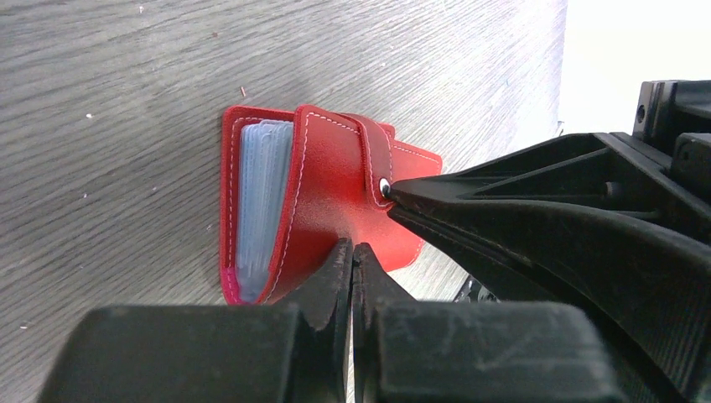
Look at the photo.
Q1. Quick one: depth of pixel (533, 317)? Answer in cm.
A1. Approx. 3.3cm

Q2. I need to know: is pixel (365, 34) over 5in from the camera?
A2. Yes

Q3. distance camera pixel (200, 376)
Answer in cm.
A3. Approx. 3.0cm

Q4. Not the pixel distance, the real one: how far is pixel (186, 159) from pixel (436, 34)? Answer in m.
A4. Approx. 0.179m

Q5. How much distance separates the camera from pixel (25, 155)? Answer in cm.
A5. Approx. 8.5cm

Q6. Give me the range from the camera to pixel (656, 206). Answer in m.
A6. Approx. 0.081m

